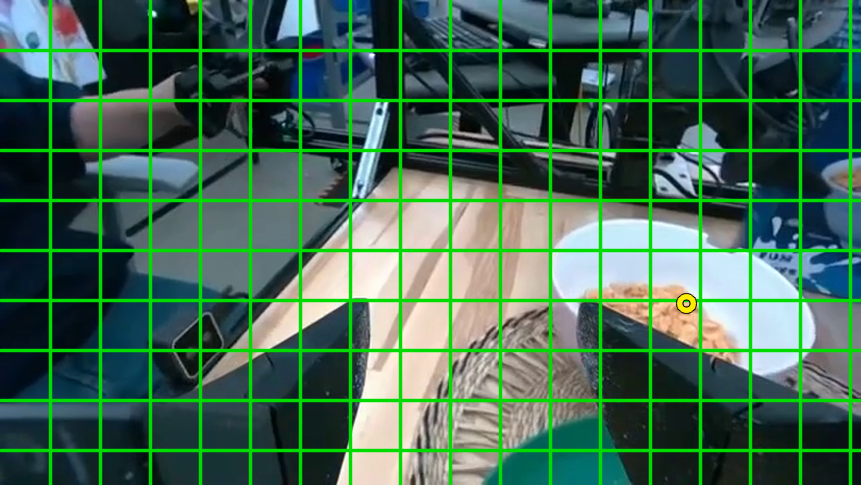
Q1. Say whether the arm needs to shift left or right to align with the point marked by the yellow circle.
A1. Right

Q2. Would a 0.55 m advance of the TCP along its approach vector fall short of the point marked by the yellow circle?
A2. No

